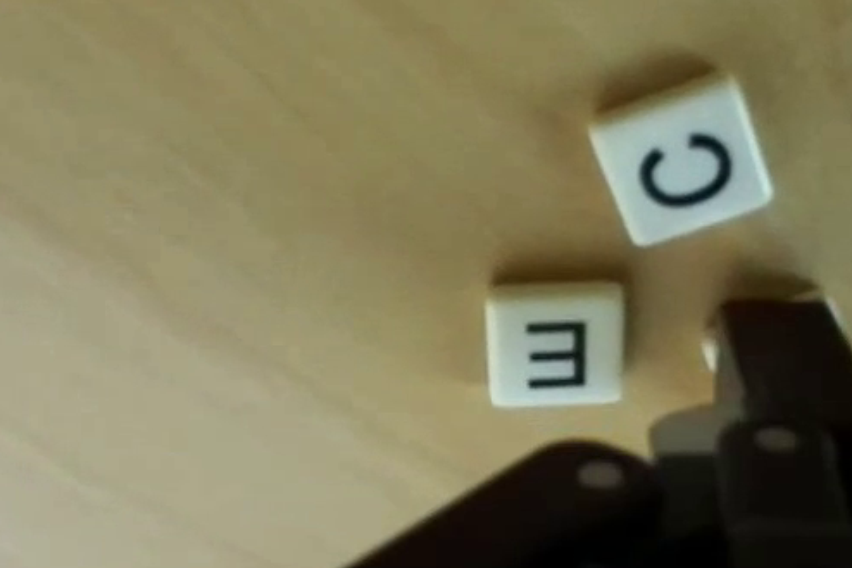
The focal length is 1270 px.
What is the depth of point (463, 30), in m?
0.148
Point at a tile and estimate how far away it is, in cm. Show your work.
Location: (673, 140)
Edges: (608, 187), (755, 136)
Apparent size = sqrt((755 - 608)^2 + (187 - 136)^2) = 156 px
Real size ≈ 1.9 cm
Depth = focal length * real size / apparent size = 1270 * 1.9 / 156 = 15.5 cm
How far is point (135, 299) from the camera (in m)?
0.166
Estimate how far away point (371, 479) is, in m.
0.185
